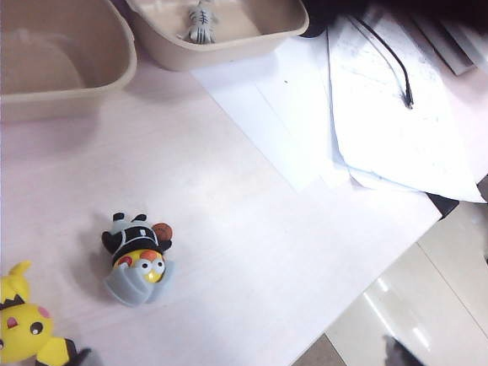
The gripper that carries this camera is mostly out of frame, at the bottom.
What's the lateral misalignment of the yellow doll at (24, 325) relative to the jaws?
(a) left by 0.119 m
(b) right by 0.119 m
(a)
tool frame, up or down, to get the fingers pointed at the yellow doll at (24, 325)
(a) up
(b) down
(b)
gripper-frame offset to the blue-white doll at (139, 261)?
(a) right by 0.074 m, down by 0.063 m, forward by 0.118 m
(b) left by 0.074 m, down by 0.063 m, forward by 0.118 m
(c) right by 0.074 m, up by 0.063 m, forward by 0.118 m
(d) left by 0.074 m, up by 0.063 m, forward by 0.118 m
(b)
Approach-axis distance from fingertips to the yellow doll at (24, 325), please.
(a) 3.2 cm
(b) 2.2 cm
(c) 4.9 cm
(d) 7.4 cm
(d)
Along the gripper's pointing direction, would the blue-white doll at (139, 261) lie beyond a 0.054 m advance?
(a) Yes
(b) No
(a)
